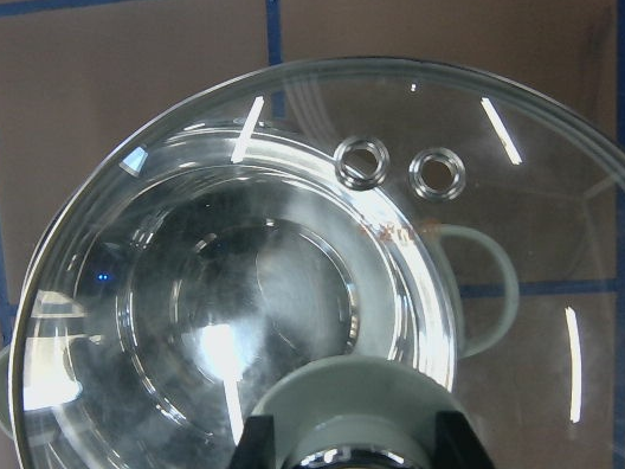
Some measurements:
How do pixel (230, 313) and pixel (62, 267) compare, which is closer to the camera?
pixel (62, 267)
How do pixel (385, 185) and pixel (391, 377) compare, which is closer to the camera?
pixel (391, 377)
How do pixel (36, 223) and pixel (223, 270) compare, which is closer to the camera?
pixel (223, 270)
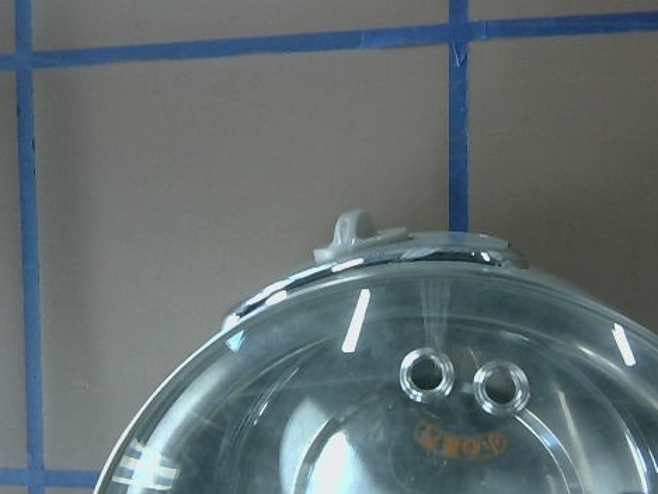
How do pixel (657, 319) and pixel (45, 31) compare, which is closer to the camera?
pixel (657, 319)
How do pixel (352, 298) and pixel (465, 62) compare, which is closer to the camera?
pixel (352, 298)
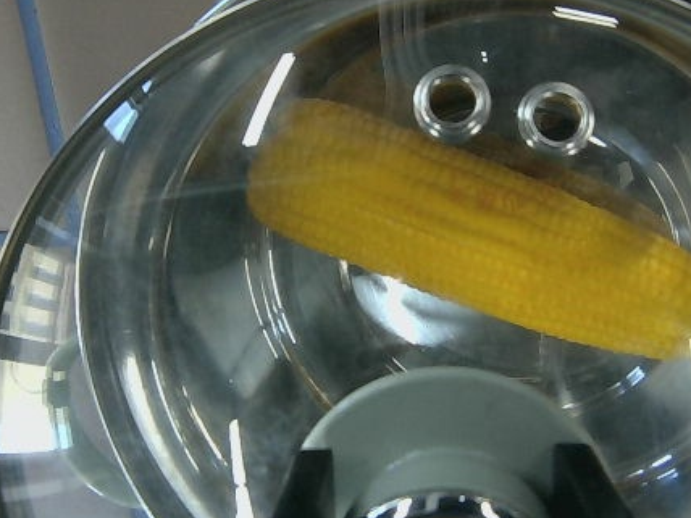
How do pixel (630, 199) and pixel (294, 265) compare, which is closer to the camera?
pixel (630, 199)
How do pixel (8, 170) and pixel (36, 328) compare, which is closer to the camera?
pixel (36, 328)
